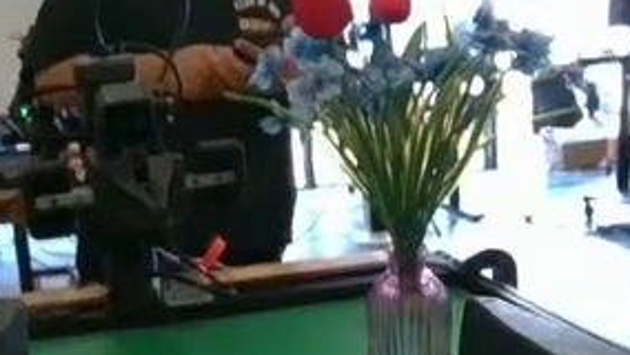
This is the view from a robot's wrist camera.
Query: How much farther from the camera is the spot at (475, 254) than the spot at (475, 112), in centimetres?
Result: 33.3 cm.
Query: In three-dimensional space, how far apart are the spot at (444, 118) and the spot at (280, 307), in centimetres?
Result: 33.2 cm.
Query: I want to know how far the spot at (584, 349) is from the camera. Report lengths in centimetres.
Result: 9.2 cm.
Query: Pick the nearer of the spot at (391, 72) and the spot at (45, 305).
Result: The spot at (391, 72).
Query: Please determine how far apart the spot at (391, 72) and the spot at (475, 254) are. Report lengths in centimetres.
Result: 40.0 cm.
Query: is the spot at (280, 307) further away than 40 cm from cam
Result: Yep.
